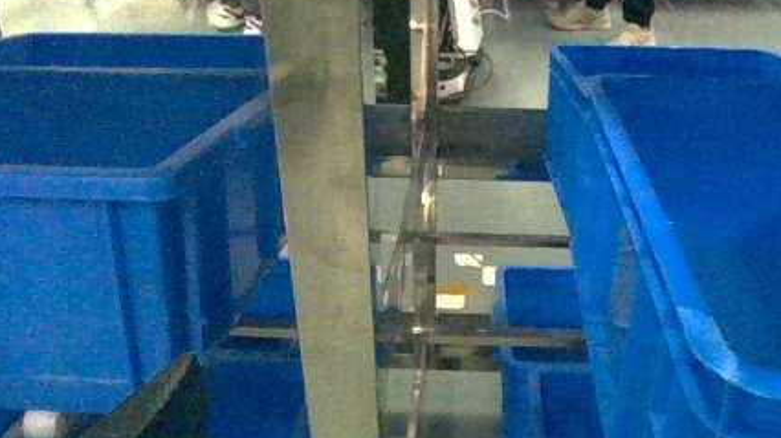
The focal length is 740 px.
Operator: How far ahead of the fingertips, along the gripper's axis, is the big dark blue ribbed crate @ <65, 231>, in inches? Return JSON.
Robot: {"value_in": 11.7}
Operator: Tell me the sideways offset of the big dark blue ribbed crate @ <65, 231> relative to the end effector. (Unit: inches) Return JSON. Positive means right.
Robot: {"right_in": -9.4}
